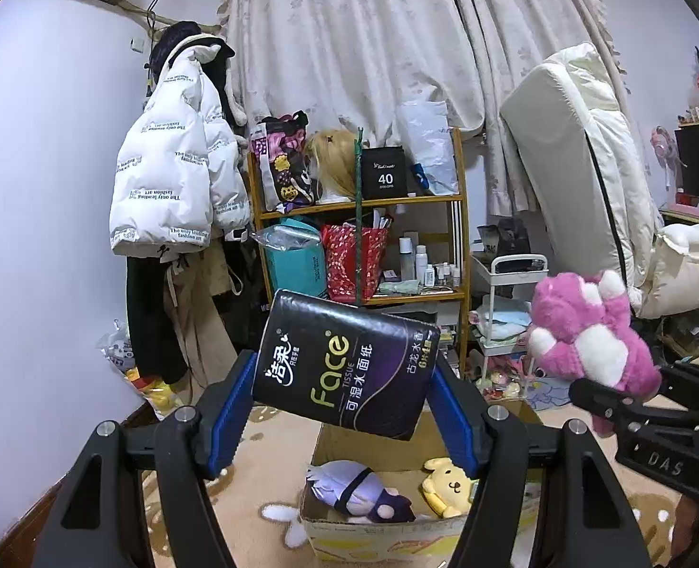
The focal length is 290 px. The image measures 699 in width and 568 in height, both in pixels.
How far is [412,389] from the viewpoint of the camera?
0.311 ft

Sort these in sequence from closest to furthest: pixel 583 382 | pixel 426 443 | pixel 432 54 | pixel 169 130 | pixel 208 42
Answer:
pixel 583 382
pixel 426 443
pixel 169 130
pixel 208 42
pixel 432 54

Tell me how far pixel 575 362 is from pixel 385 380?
0.13m

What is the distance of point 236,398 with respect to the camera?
0.08 meters

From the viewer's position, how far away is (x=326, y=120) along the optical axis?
3.295 feet

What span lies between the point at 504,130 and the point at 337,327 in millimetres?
1152

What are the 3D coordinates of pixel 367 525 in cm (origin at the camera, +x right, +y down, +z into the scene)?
(1.5, 18.7, 16.9)

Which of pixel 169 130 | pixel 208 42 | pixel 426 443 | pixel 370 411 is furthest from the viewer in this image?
pixel 208 42

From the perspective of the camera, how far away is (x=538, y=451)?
0.06 metres

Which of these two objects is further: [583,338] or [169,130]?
[169,130]

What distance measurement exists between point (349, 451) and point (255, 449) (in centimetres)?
16.5

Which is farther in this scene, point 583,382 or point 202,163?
point 202,163

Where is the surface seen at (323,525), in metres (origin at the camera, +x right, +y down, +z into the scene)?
(-0.019, 0.192, 0.174)

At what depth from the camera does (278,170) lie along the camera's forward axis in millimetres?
860

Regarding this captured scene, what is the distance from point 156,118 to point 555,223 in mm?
1275

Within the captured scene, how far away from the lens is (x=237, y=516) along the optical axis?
0.852 ft

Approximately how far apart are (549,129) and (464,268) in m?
0.53

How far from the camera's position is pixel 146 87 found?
35.08 inches

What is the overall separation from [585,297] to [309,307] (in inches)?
6.07

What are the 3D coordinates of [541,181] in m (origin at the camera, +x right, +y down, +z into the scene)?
(0.659, -0.343, 0.802)

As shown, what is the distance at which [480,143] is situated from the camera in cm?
98.9

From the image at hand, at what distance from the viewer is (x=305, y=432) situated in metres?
0.42

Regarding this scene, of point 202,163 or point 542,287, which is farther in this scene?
point 202,163
